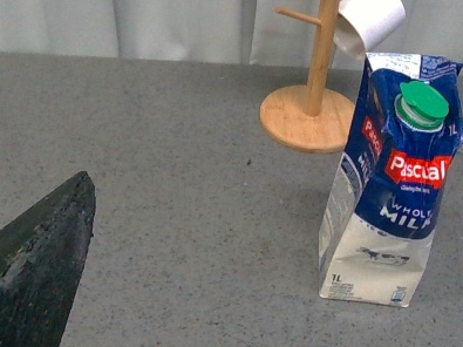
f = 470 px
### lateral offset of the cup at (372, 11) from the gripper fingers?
Right by 13.3 cm

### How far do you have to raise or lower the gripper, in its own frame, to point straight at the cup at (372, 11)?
Down by 9.9 cm

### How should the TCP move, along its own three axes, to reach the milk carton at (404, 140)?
Right by 9.0 cm, then down by 9.5 cm, then forward by 15.8 cm

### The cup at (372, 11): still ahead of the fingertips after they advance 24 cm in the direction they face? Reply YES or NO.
YES

